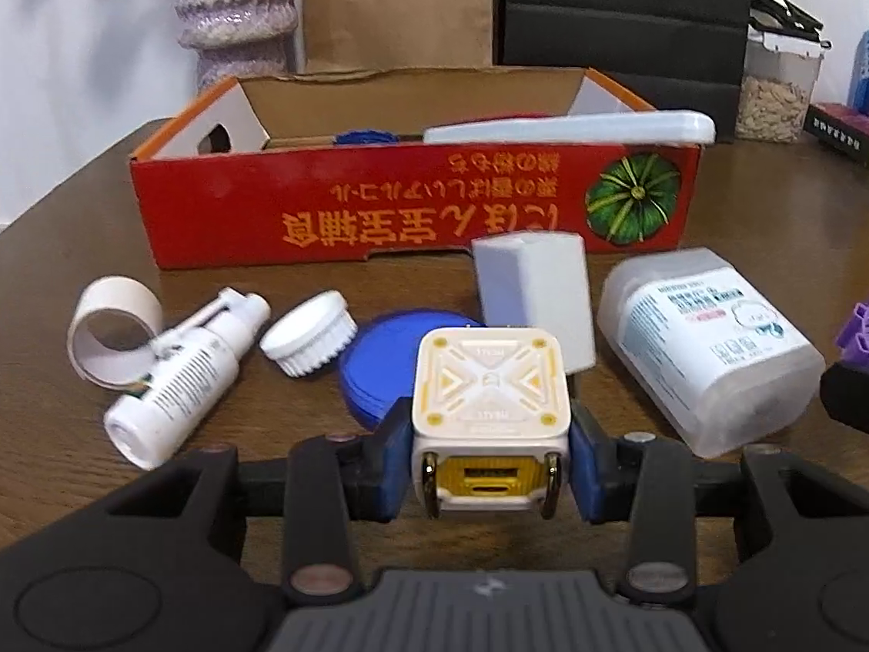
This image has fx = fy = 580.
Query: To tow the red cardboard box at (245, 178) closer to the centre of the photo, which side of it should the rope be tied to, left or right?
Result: Right
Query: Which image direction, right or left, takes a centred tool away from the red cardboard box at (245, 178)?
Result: Right
